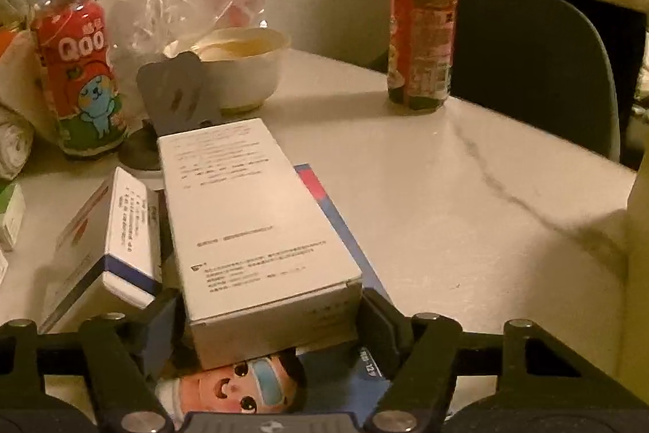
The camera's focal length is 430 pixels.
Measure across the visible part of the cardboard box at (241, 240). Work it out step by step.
Physical size ≈ 5.4 cm
Endpoints: (175, 254), (330, 223)
Apparent size = √((330 - 175)² + (254 - 223)²) = 158 px
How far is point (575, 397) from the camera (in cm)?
5.3
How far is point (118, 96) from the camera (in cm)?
31.6
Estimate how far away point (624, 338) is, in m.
0.147
